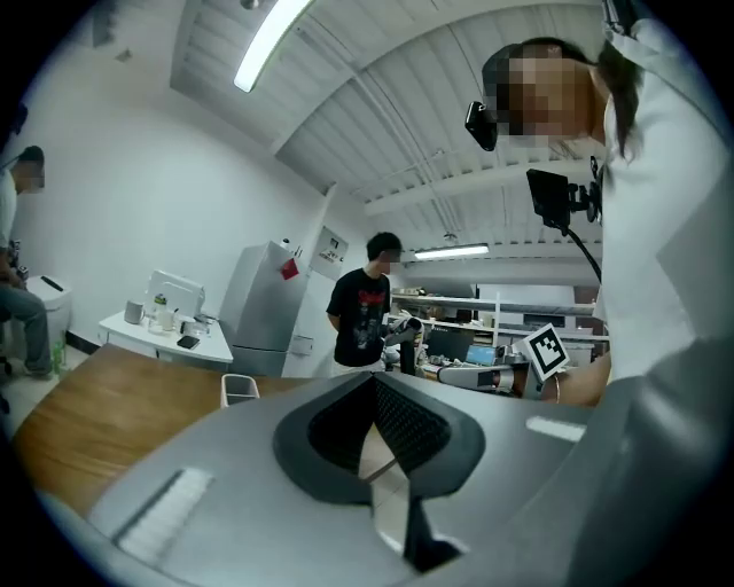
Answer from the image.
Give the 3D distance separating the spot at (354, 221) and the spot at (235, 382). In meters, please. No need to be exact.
Approx. 2.52 m

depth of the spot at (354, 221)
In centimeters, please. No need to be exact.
Approx. 253 cm

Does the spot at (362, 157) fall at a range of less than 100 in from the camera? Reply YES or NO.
YES

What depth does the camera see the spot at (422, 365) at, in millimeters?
Approx. 2095 mm

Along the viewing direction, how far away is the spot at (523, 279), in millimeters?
Approx. 2648 mm

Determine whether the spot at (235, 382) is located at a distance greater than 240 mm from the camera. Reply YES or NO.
YES

